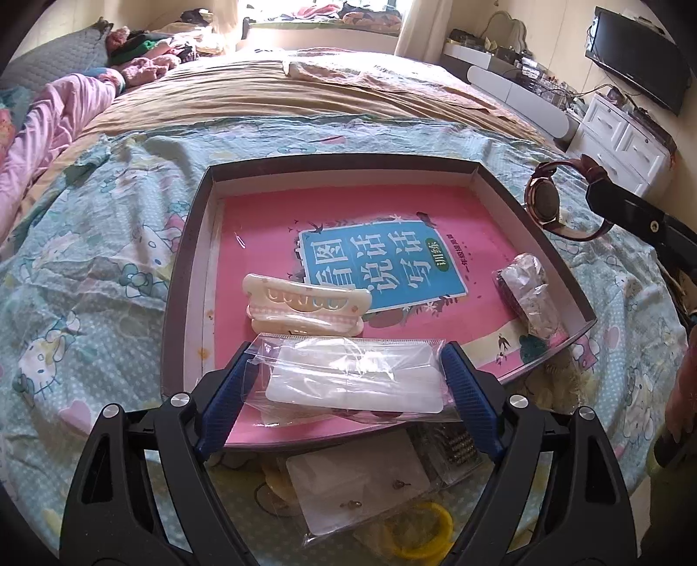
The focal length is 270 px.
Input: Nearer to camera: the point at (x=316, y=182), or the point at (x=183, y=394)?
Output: the point at (x=183, y=394)
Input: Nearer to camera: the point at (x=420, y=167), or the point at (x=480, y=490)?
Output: the point at (x=480, y=490)
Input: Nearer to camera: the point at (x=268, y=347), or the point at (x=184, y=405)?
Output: the point at (x=184, y=405)
